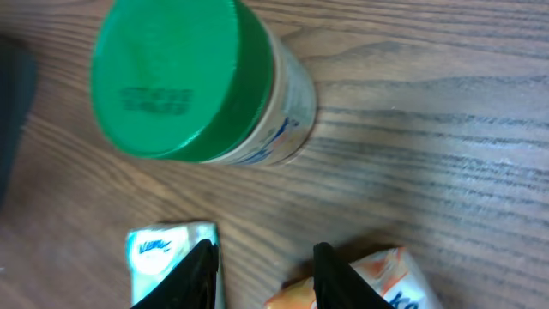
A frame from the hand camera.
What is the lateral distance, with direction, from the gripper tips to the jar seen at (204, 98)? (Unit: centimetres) 2.0 centimetres left, more or less.
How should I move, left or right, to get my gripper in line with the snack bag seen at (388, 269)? Looks like right.
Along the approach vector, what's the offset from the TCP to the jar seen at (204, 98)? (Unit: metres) 0.009 metres along the approach axis.
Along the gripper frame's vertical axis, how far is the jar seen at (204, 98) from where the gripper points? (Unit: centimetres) It's 5.2 centimetres up.
